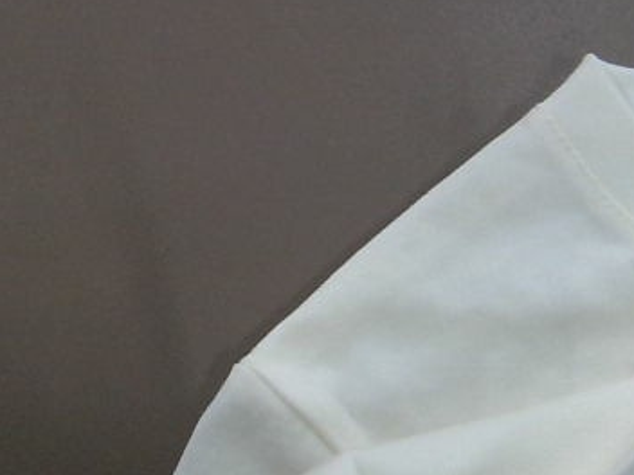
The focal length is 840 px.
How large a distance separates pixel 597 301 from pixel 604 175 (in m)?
0.036

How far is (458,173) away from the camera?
23.8 centimetres

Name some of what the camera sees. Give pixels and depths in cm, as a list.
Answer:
- shirt (517, 360): 22.7 cm

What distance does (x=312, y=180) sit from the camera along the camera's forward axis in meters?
0.238

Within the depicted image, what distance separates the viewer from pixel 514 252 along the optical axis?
0.233 m

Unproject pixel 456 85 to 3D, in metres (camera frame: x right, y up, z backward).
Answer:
(0.041, 0.044, -0.247)

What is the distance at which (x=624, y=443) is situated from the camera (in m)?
0.209

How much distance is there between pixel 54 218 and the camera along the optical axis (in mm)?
231

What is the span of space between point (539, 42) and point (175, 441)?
0.154 meters

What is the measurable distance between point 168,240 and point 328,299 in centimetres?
4.7

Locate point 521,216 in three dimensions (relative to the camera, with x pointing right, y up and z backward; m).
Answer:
(0.055, 0.006, -0.236)

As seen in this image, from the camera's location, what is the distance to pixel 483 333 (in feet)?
0.747

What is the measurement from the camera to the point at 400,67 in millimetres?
248

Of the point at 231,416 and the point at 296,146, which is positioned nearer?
the point at 231,416

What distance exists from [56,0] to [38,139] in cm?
4.6

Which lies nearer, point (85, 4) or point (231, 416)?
point (231, 416)

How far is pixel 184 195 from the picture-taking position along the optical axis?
0.770ft
